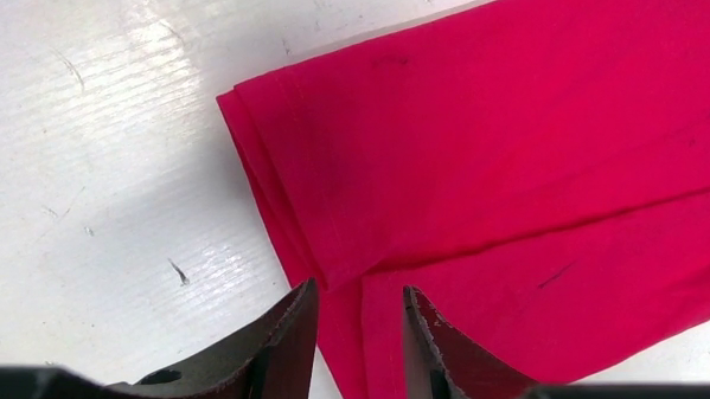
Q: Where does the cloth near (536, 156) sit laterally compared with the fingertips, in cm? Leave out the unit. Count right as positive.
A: +8.5
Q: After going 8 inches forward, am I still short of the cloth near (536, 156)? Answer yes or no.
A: No
